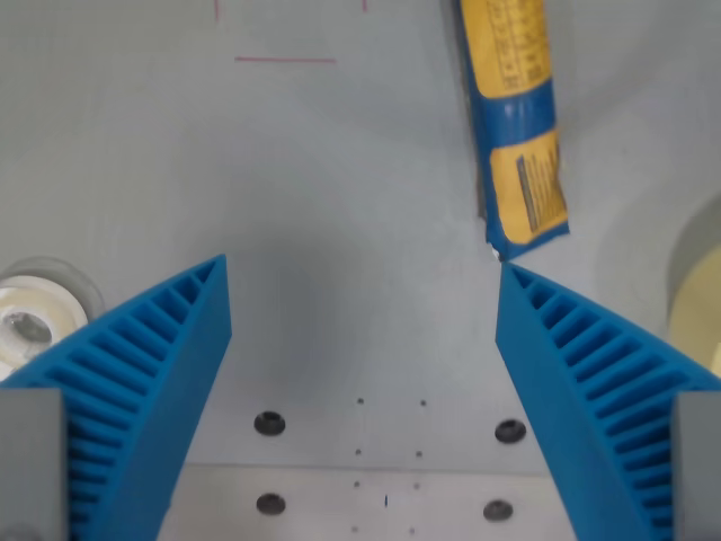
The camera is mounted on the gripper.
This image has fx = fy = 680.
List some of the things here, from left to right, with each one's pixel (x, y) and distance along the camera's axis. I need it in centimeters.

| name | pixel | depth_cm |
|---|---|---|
| white tape roll | [36, 313] | 35.3 |
| blue and yellow packet | [505, 51] | 27.8 |
| pale yellow round object | [695, 315] | 34.2 |

